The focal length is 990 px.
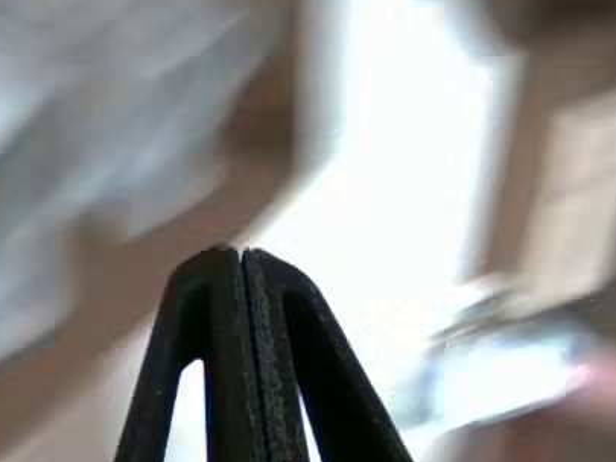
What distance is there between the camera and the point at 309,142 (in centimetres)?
49.8

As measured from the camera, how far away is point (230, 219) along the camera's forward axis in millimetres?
479

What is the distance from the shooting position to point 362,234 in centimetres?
89.9

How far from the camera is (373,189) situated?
895 mm

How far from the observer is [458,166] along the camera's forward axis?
0.998m

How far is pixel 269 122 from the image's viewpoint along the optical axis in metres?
0.500

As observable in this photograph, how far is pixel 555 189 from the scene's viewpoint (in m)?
1.064

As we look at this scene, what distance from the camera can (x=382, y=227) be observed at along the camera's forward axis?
3.068 ft

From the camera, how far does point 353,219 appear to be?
0.888 m
